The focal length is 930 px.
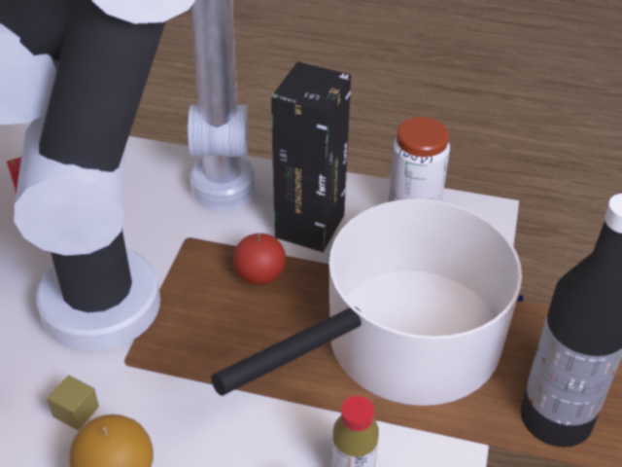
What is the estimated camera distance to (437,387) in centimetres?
96.4

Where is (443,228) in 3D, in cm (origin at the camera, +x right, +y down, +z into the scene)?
(15.1, -0.6, 106.3)

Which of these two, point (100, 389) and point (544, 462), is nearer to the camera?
point (100, 389)

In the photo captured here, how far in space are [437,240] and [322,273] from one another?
0.145 metres

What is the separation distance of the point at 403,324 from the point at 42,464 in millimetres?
416

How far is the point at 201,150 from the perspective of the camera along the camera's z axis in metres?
1.135

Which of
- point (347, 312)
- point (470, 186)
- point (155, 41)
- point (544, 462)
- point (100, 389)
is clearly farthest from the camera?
point (470, 186)

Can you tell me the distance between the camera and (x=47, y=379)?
100.6 cm

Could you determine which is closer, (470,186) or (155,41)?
(155,41)

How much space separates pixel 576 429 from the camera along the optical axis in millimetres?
929

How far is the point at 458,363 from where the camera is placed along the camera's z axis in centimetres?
94.0

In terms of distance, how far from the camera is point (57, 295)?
1045 millimetres

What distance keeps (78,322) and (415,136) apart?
17.06 inches

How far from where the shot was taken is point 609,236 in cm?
77.8

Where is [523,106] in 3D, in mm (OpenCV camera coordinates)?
(625, -374, 2743)

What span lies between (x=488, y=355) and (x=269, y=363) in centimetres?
24.5

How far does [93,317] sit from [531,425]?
18.92 inches

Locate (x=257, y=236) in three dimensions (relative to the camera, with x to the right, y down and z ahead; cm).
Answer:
(-6.3, 0.4, 108.3)

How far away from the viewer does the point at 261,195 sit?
4.000 feet

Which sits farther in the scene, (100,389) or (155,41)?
(100,389)

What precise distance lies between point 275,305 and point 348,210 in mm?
185

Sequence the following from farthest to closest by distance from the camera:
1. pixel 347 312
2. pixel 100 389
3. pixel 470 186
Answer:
pixel 470 186 → pixel 100 389 → pixel 347 312

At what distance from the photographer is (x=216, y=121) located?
1.115m
